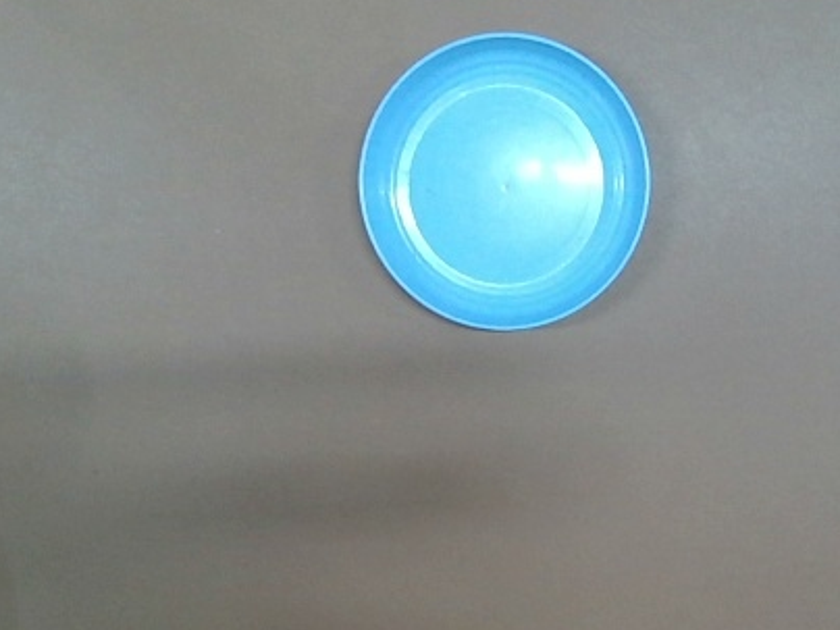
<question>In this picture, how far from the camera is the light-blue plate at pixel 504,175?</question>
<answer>0.556 meters</answer>
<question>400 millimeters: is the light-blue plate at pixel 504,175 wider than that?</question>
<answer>no</answer>
